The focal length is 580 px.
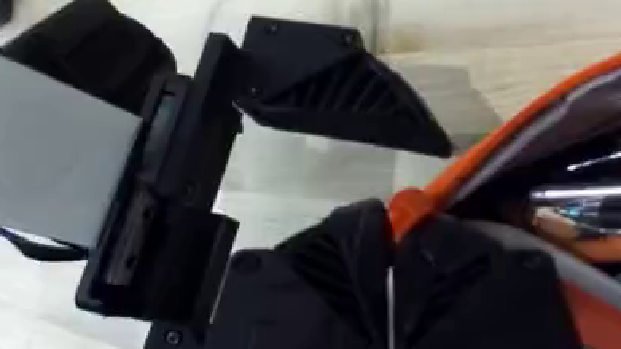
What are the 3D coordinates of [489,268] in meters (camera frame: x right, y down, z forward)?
(0.044, 0.023, 0.138)

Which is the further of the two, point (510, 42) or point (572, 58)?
point (510, 42)

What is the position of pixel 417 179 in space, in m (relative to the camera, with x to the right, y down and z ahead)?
(0.062, 0.003, 0.331)

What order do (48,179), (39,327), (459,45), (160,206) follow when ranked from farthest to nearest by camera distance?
(39,327)
(459,45)
(160,206)
(48,179)

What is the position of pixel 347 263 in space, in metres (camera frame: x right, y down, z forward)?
(0.010, 0.022, 0.146)

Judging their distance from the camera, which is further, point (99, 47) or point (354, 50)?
point (99, 47)

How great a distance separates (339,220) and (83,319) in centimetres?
44.6

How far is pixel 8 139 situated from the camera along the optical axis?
0.221m

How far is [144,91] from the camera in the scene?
32.1 centimetres

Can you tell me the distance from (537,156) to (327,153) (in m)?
0.170

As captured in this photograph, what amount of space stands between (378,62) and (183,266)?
0.398ft

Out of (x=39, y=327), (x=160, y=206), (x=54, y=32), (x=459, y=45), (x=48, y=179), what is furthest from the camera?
(x=39, y=327)

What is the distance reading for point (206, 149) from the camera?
0.825 ft

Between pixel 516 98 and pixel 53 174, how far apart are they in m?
0.217

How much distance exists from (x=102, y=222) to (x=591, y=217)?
0.197 meters

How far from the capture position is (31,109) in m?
0.225

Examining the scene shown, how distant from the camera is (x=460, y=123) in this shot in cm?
31.7

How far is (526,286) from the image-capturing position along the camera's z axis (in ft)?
0.427

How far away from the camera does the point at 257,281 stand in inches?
5.52

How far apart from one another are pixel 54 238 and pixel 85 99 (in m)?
0.054

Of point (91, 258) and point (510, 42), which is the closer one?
point (91, 258)

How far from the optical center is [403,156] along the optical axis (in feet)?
1.113

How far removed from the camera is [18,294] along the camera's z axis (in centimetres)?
62.2
